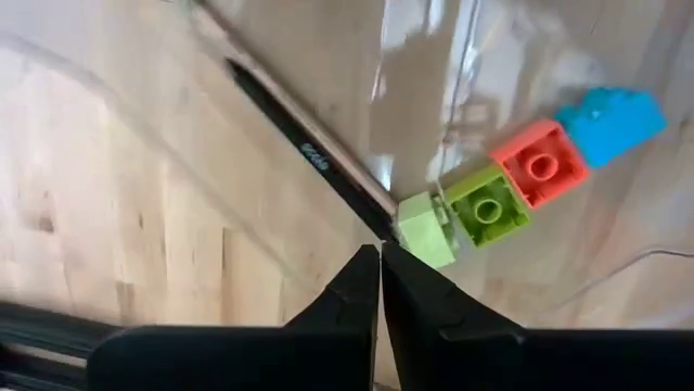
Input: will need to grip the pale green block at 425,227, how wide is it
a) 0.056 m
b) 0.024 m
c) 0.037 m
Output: b
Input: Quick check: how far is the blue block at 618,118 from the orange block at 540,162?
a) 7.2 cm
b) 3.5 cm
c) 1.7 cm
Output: b
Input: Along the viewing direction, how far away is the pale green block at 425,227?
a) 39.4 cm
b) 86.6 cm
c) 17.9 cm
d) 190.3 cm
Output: c
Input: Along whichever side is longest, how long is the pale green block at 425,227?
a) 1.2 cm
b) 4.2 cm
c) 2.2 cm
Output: b
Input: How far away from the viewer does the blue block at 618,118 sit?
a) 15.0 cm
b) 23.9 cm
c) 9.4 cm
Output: a
